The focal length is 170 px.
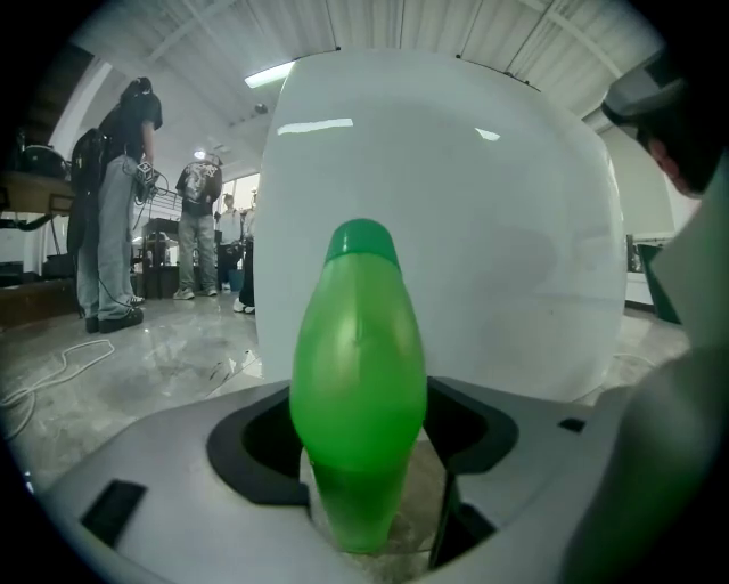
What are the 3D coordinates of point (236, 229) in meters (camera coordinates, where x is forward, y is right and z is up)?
(2.405, -2.208, 1.058)

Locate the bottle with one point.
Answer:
(358, 375)

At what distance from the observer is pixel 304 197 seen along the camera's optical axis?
0.163 meters

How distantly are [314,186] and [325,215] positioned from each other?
0.034 metres

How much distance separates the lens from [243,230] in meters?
2.468

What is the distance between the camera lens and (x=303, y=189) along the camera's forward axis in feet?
0.529

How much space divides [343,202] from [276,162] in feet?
0.326

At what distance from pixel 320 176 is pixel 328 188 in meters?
0.018

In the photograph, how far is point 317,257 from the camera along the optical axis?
0.584ft

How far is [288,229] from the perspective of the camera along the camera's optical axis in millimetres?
168

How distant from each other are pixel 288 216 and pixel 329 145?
0.092 metres

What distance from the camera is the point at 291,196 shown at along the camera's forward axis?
16.2 centimetres

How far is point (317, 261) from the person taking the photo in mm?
179

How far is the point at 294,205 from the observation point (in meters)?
0.164

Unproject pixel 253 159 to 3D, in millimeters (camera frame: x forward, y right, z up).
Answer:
(2859, -2543, 2987)
